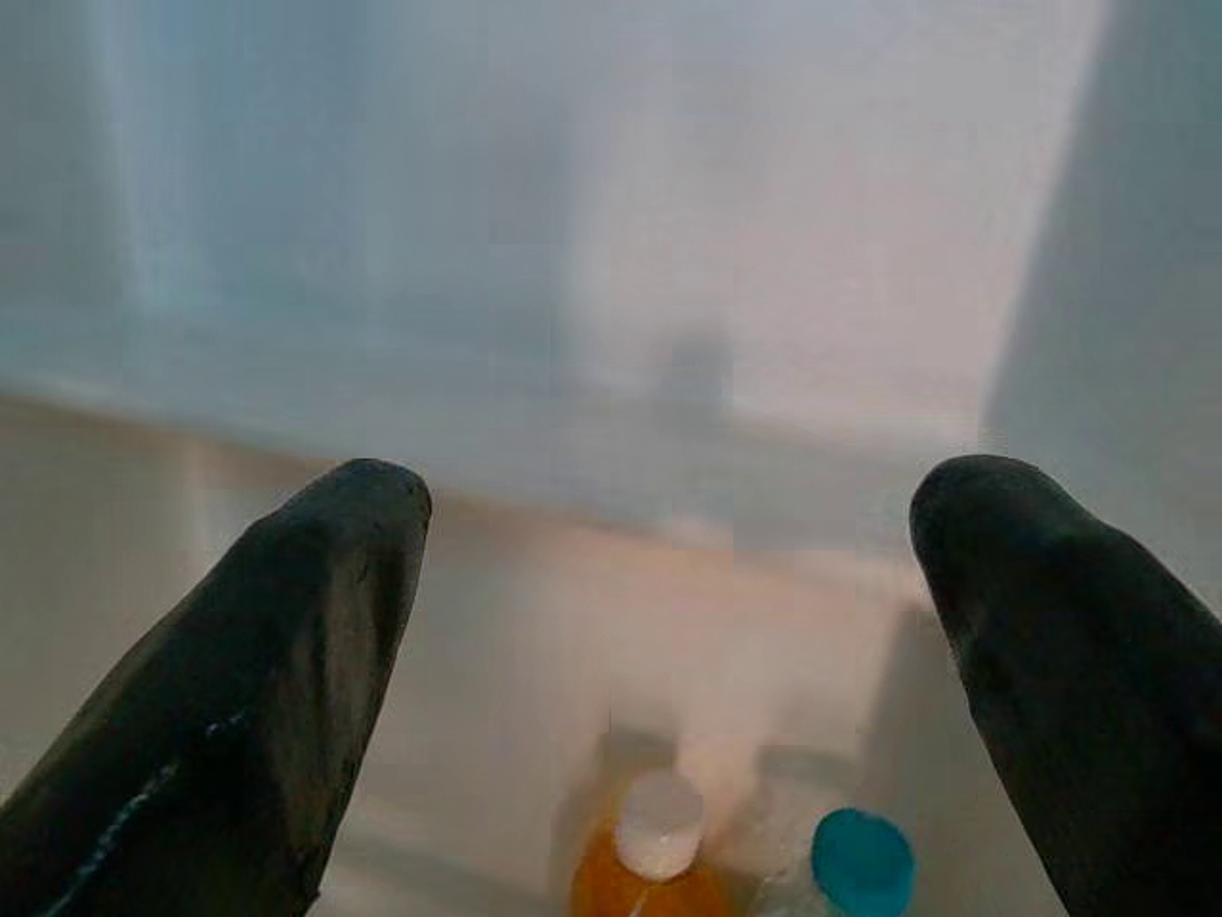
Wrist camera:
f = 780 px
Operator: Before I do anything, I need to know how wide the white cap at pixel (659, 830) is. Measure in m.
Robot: 0.028
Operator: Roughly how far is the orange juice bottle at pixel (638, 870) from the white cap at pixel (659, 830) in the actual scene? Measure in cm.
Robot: 1.8
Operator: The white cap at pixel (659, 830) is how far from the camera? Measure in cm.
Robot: 26.2
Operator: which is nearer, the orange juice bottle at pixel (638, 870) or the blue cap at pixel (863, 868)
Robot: blue cap
